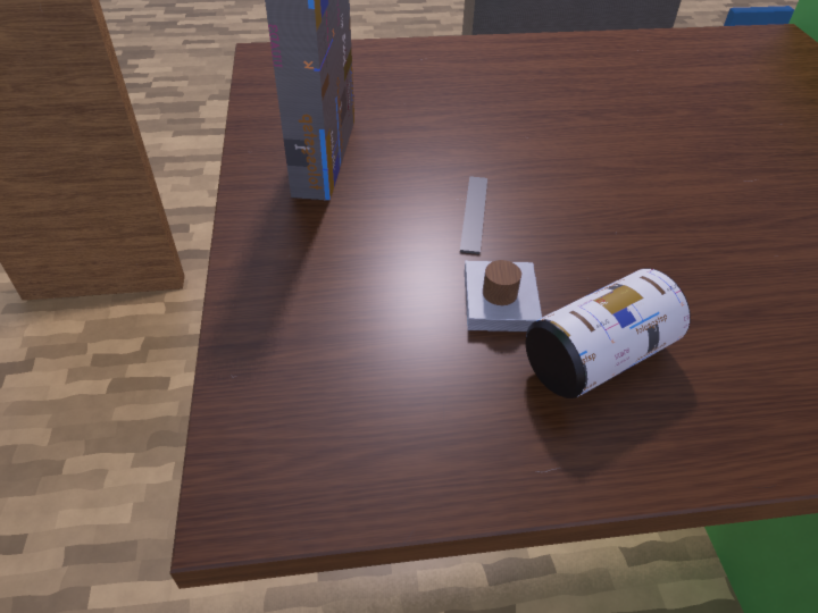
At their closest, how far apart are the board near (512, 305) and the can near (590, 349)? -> 1.8 cm.
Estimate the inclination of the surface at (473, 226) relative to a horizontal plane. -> 0 degrees.
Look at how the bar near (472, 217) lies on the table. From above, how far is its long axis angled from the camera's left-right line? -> 82 degrees.
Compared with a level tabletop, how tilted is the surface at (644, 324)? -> 43 degrees.
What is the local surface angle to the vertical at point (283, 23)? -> 0 degrees.
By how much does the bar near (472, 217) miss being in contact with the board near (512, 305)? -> 2.6 cm.
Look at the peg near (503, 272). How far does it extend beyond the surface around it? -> 2.5 cm.
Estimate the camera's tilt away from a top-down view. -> 44 degrees.
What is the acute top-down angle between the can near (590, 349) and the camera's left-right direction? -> 32 degrees.
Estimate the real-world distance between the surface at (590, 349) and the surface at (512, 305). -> 10.5 cm.
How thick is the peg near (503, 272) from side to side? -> 3.2 cm.
